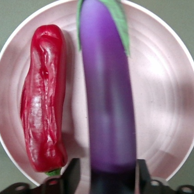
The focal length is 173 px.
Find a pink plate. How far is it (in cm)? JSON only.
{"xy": [167, 103], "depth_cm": 17.3}
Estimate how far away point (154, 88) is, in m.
0.17
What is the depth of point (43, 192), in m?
0.10
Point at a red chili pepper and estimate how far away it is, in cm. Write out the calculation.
Pixel: (44, 103)
Edge pixels: (41, 26), (44, 172)
Size in pixels = √((44 - 41)² + (172 - 26)²) = 146 px
Real size ≈ 13.2 cm
Depth = focal length × real size / size in pixels = 173 × 13.2 / 146 = 15.6 cm
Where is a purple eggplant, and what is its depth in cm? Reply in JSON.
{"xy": [109, 111], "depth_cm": 14.2}
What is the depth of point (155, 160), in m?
0.18
